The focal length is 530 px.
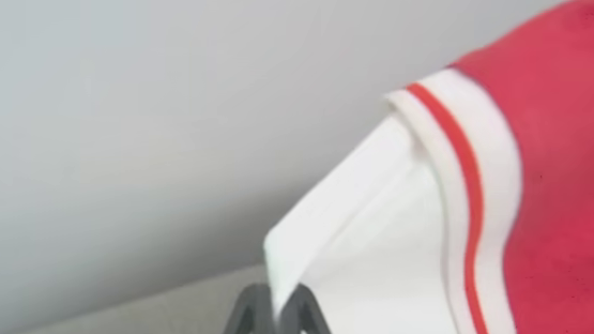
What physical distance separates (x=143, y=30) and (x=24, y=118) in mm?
88

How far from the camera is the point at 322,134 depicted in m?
0.397

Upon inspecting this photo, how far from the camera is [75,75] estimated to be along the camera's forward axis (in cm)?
29.7

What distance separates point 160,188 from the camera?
37.5cm

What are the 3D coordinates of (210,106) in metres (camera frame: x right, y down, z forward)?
(-0.057, -0.039, 0.344)

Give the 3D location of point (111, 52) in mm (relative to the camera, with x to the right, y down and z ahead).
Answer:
(-104, -63, 296)

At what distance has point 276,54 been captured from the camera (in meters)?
0.336

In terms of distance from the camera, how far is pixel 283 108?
36.7cm

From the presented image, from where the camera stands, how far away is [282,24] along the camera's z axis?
322 mm

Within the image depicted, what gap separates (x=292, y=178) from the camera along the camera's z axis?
417mm

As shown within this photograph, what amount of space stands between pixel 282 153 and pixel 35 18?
0.187 meters

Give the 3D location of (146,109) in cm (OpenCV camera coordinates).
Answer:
(-9.5, -3.6, 32.9)

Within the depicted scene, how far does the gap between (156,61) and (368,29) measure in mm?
136

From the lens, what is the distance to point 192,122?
13.67 inches

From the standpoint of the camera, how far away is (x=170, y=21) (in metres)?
0.296

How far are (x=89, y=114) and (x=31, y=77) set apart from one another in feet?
0.127
